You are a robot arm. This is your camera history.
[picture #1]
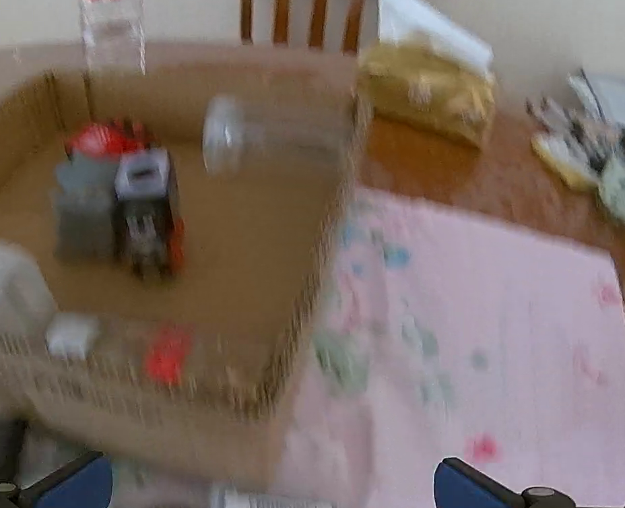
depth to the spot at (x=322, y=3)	1.080 metres
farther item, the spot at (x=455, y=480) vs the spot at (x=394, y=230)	the spot at (x=394, y=230)
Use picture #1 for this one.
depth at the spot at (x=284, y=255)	0.283 metres
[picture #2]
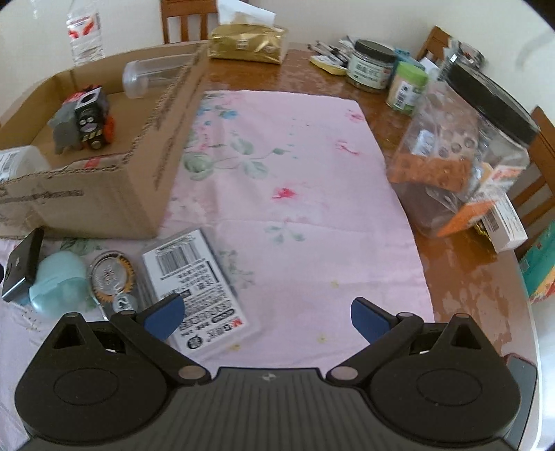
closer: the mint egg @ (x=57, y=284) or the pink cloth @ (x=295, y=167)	the mint egg
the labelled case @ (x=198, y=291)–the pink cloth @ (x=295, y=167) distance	0.142 metres
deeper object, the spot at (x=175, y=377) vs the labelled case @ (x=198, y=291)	the labelled case @ (x=198, y=291)
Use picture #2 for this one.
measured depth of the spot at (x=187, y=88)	0.207 metres
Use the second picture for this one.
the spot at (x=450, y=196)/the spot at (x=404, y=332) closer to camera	the spot at (x=404, y=332)
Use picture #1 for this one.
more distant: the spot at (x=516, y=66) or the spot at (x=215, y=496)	the spot at (x=516, y=66)
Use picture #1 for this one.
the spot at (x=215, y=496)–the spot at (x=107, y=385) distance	0.066 metres
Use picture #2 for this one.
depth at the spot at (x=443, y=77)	0.235 metres
